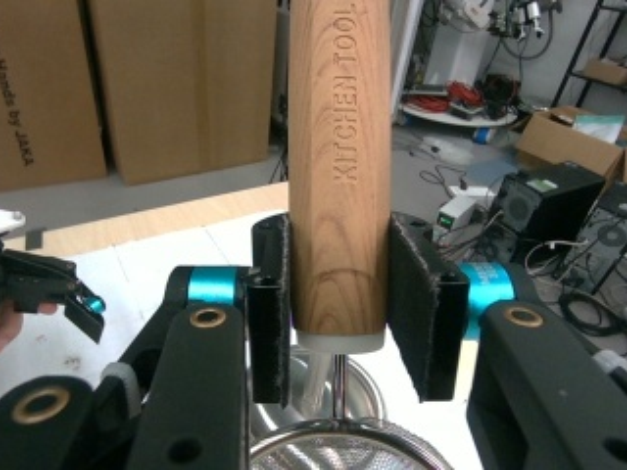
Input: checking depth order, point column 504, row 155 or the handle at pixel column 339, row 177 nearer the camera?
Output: The handle at pixel column 339, row 177.
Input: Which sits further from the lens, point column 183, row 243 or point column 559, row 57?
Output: Point column 559, row 57.
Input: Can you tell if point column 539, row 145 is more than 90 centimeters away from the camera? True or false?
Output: True.
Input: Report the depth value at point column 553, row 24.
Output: Approximately 267 centimeters.
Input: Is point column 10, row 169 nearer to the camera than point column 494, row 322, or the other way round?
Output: Point column 494, row 322.
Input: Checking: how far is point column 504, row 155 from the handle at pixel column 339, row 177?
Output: Approximately 279 centimeters.
